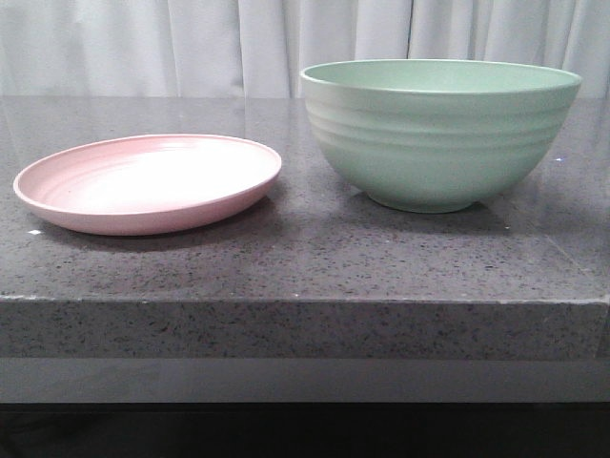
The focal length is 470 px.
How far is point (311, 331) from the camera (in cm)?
25.7
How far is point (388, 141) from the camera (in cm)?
29.0
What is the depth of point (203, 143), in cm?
45.8
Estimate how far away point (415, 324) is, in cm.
25.5
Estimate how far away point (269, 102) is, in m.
0.837
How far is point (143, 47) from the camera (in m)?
0.825
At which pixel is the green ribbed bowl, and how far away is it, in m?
(416, 135), 0.281 m
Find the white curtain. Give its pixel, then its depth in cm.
(49, 48), 80.4 cm
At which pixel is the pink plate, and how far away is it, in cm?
(87, 189), 39.4 cm
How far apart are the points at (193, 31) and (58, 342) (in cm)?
66.2
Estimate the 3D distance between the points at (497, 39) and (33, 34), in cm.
78.5
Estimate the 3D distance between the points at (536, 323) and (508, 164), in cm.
10.2
